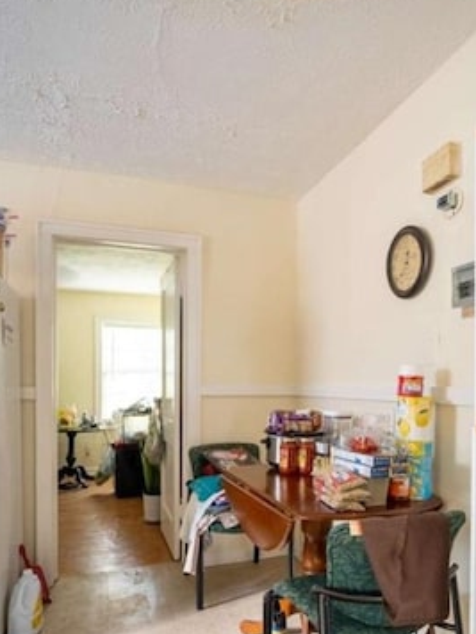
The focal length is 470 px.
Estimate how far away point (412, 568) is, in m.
1.371
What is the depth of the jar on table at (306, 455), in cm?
201.1
